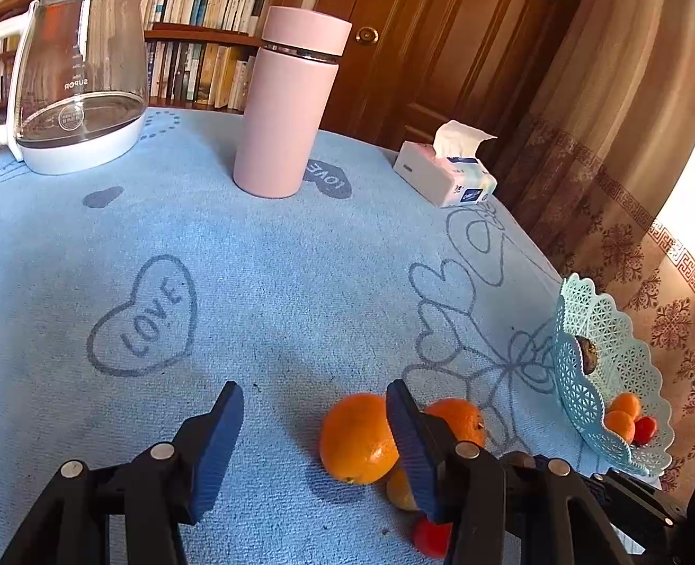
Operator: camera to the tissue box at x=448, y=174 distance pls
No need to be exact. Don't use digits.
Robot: Thirty-six centimetres
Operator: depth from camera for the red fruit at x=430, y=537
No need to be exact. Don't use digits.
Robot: Eleven centimetres
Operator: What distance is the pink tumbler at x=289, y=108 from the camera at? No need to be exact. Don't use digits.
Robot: Twenty-two centimetres
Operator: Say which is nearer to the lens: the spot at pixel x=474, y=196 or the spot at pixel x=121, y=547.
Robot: The spot at pixel x=121, y=547
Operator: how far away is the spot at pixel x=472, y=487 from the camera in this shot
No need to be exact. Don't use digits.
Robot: Six centimetres
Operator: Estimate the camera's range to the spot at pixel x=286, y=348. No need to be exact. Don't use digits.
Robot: Seventeen centimetres
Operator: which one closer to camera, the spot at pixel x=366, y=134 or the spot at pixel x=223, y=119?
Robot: The spot at pixel x=223, y=119
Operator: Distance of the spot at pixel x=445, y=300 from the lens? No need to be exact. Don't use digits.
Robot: Twenty-five centimetres
